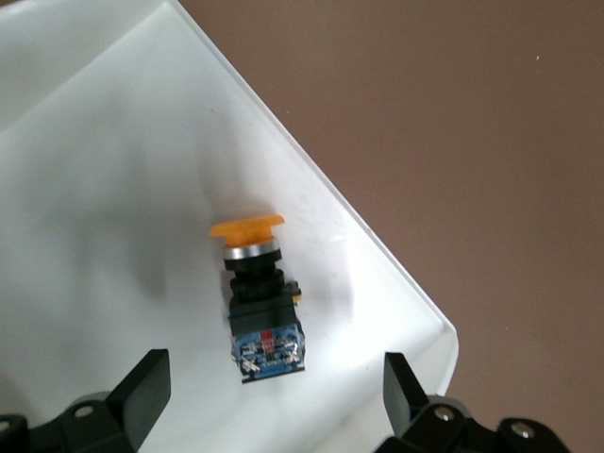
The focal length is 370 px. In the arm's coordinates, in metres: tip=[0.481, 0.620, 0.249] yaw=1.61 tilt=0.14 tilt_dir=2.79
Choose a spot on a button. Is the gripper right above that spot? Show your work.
Button: pixel (258, 298)
Where the gripper would land: (280, 348)
Offset right in the image: about -0.011 m
Offset up in the image: about 0.024 m
Image right, in the arm's axes = (cos(yaw), sin(yaw)) = (cos(1.61), sin(1.61)) = (-0.039, 0.999)
Image up, in the arm's axes = (-sin(yaw), cos(yaw)) = (-0.999, -0.039)
Move = offset right * image right + offset up * image up = -0.011 * (-0.039, 0.999) + 0.024 * (-0.999, -0.039) = (-0.024, -0.012) m
New position = tip + move = (0.481, 0.620) + (-0.024, -0.012) = (0.457, 0.608) m
Distance to move = sqrt((-0.024)^2 + (-0.012)^2) = 0.027 m
Lined up (within 0.02 m)? 0.027 >= 0.02, so no
